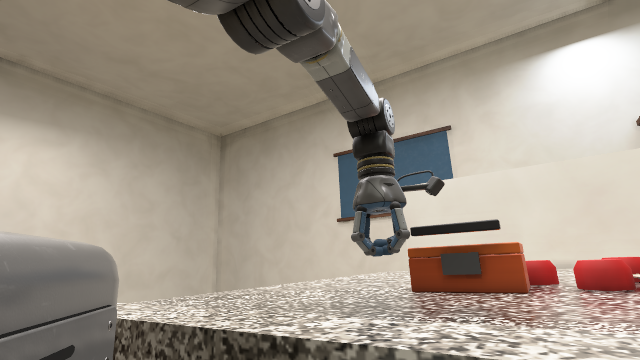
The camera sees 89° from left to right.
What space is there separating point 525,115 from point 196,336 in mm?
3485

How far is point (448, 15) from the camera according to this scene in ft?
9.561

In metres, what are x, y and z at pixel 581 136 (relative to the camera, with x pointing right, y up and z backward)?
(2.198, 0.366, -2.750)

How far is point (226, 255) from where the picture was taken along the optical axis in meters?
4.845

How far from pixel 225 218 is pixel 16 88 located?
2.791 meters

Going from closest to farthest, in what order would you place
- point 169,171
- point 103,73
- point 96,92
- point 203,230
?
point 103,73, point 96,92, point 169,171, point 203,230

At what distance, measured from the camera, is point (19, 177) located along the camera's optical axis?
3.181 metres

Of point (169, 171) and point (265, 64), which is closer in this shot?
point (265, 64)

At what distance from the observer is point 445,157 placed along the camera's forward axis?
3.330m

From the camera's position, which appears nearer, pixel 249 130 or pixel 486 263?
pixel 486 263

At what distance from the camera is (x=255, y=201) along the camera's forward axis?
471.6 cm

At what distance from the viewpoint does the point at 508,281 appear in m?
0.510

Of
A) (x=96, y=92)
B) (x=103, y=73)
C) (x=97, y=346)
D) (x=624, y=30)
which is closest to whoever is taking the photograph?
(x=97, y=346)

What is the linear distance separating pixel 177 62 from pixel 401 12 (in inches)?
89.84

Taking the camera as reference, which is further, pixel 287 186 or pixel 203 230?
pixel 203 230

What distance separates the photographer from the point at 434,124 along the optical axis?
346.6 centimetres

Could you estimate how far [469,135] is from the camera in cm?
325.0

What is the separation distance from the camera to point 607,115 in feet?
8.793

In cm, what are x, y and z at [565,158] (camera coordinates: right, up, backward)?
(208.9, 18.3, -278.4)

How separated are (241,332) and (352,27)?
3.204 m

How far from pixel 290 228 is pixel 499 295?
3.869 meters

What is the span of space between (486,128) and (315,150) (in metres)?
2.010

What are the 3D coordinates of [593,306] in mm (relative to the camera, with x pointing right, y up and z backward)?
(301, -139, -360)
